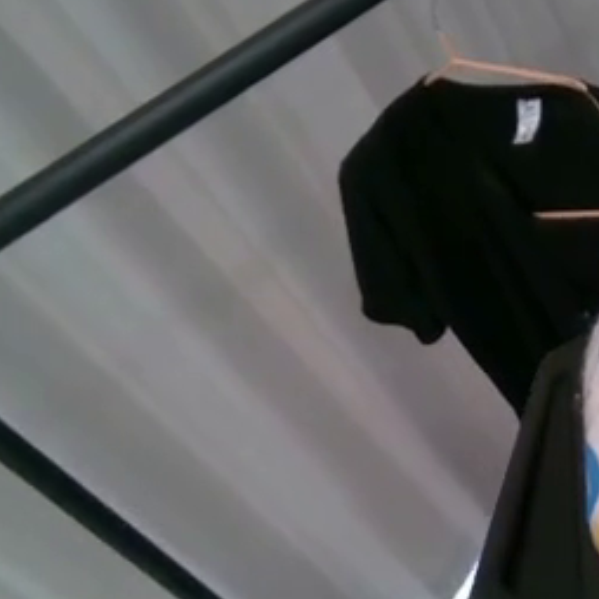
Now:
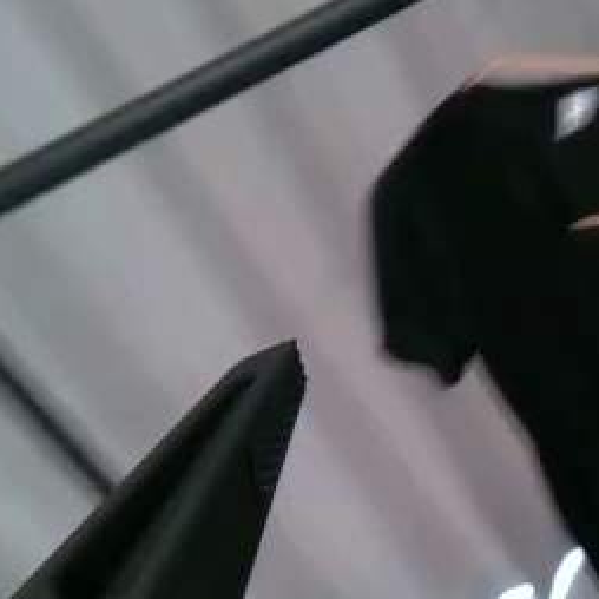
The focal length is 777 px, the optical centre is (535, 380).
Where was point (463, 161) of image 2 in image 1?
[421, 165]
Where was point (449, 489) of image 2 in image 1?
[417, 459]
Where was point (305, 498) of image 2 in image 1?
[276, 487]
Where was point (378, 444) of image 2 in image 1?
[343, 425]
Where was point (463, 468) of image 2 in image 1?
[429, 437]
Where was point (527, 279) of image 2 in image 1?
[494, 275]
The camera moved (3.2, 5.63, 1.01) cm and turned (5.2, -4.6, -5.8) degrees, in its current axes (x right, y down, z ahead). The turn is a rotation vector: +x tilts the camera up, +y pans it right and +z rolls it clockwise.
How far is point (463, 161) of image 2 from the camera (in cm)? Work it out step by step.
In image 1: (421, 165)
Lens distortion: small
Without the rotation = (421, 165) rotated by (-5.2, 4.6, 5.8) degrees = (504, 234)
Parallax in y = 234 - 161 = 73 px
Pixels from centre = 234 - 380 = -146 px
Depth = (focal length · move down - pixels from centre · move ahead) / parallax = (777 · 5.63 - (-146) · 1.01) / 73 = (4374.51 - (-147.46)) / 73 = 4521.97 / 73 = 61.9 cm
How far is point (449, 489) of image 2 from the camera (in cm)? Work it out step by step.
In image 1: (417, 459)
Lens distortion: small
Without the rotation = (417, 459) rotated by (-5.2, 4.6, 5.8) degrees = (468, 521)
Parallax in y = 521 - 489 = 32 px
Pixels from centre = 521 - 380 = 141 px
Depth = (focal length · move down - pixels from centre · move ahead) / parallax = (777 · 5.63 - 141 · 1.01) / 32 = (4374.51 - 142.41) / 32 = 4232.1 / 32 = 132.3 cm
